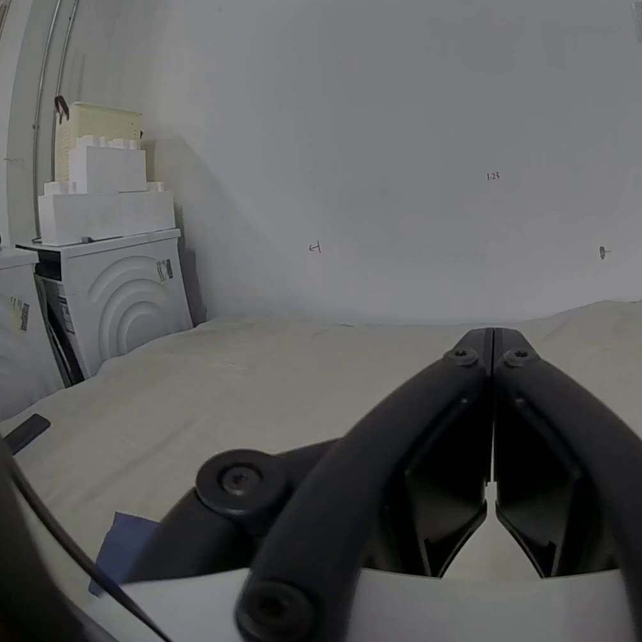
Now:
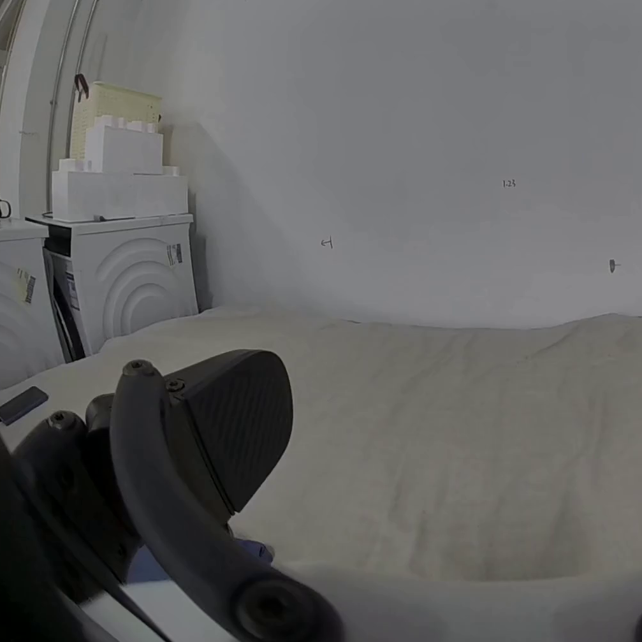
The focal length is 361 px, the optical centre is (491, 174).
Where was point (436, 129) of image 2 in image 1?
[416, 126]
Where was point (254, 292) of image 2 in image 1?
[246, 303]
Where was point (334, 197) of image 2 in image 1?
[319, 201]
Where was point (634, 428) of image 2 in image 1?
[633, 416]
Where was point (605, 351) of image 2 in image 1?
[600, 339]
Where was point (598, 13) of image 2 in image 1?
out of view
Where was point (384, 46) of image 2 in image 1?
[359, 46]
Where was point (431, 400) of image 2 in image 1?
hidden
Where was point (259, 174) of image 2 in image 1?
[243, 183]
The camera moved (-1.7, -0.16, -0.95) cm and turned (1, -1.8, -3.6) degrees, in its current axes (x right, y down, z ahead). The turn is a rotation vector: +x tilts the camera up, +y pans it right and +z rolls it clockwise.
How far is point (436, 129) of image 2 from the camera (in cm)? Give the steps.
Match in image 1: (416, 126)
Lens distortion: small
Without the rotation = (416, 126) rotated by (-1, 1.8, 3.6) degrees = (431, 128)
Parallax in x = 431 - 436 = -5 px, too small to triangulate
Estimated depth: about 118.1 cm
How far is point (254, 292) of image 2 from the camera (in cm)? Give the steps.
Match in image 1: (246, 303)
Lens distortion: too large to triangulate
Estimated depth: about 117.1 cm
